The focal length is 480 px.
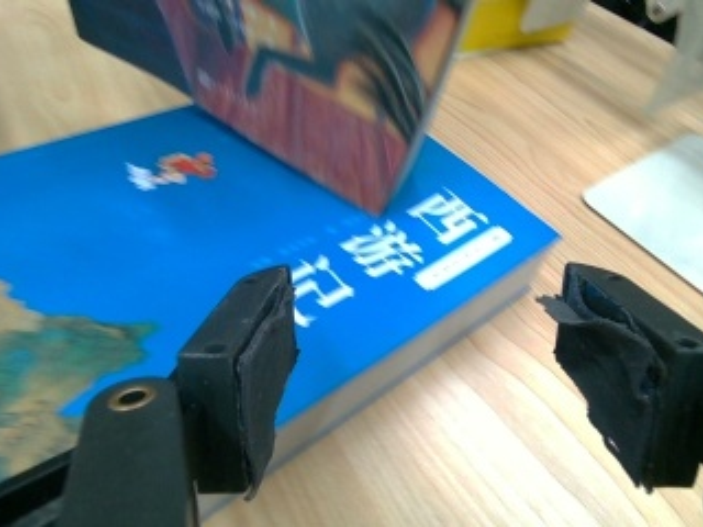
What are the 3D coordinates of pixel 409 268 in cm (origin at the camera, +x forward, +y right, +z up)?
(17.6, 2.2, -0.2)

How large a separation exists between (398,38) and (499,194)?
0.079m

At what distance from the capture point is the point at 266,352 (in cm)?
7.7

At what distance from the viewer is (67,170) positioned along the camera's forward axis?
205mm

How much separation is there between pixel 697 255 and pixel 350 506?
216mm

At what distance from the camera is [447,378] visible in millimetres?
187

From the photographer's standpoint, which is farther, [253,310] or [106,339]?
[106,339]

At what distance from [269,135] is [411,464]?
0.144 m

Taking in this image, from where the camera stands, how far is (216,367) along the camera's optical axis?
0.066 m

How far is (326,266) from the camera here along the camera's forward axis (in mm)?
176

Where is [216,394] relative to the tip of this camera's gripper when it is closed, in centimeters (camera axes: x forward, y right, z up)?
(-4.5, -3.6, -1.1)

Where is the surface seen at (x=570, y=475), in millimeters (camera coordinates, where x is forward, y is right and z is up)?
(165, 78, -76)

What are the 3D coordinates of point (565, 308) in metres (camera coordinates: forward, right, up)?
(0.092, 0.043, -0.009)

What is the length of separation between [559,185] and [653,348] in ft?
0.728

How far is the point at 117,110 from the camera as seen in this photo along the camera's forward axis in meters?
0.282

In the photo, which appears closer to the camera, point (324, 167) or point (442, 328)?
point (442, 328)

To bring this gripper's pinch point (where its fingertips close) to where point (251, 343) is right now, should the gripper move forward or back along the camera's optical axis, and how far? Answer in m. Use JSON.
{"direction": "back", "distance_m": 0.039}

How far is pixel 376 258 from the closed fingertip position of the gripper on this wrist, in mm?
69

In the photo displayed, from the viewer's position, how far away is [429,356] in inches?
7.37

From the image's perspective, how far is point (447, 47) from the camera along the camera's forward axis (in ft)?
0.497

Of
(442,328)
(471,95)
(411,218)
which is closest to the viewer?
(442,328)

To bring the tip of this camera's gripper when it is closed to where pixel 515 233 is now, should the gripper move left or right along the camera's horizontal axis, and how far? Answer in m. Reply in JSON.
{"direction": "right", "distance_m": 0.048}

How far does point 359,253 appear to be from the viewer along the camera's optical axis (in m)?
0.180

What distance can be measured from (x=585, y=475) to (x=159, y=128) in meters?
0.230

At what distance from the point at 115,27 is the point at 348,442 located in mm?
210

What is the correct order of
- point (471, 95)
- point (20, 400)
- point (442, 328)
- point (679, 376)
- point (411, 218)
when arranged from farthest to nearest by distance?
point (471, 95), point (411, 218), point (442, 328), point (20, 400), point (679, 376)

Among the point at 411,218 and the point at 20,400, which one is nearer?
the point at 20,400
